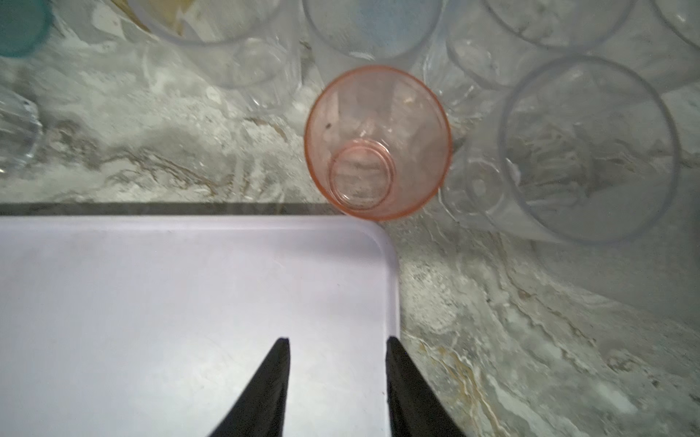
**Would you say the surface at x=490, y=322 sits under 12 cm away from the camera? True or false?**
false

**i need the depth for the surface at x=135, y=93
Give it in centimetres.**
Approximately 20.1 cm.

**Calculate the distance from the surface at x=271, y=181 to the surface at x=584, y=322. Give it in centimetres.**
Estimated: 27.1 cm.

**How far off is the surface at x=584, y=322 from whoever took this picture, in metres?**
It's roughly 0.195 m from the lens.

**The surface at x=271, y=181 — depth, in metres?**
Roughly 0.198 m.

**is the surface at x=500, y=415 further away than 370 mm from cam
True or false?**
false

